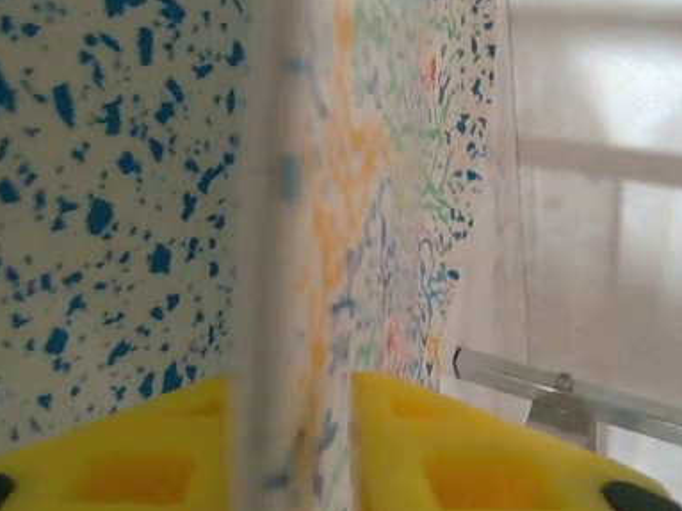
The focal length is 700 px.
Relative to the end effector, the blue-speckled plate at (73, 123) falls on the left.
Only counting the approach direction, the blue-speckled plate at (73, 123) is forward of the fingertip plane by 3.6 centimeters.
